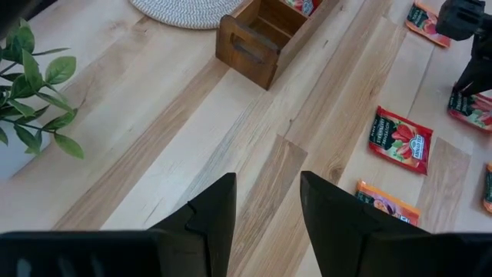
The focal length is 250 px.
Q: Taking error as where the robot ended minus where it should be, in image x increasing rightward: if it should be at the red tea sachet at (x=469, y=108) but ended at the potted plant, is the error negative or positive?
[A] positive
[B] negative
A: B
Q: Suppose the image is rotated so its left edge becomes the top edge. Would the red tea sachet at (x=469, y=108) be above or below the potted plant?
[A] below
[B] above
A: A
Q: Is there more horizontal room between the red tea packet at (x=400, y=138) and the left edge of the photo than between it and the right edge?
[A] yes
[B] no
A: A
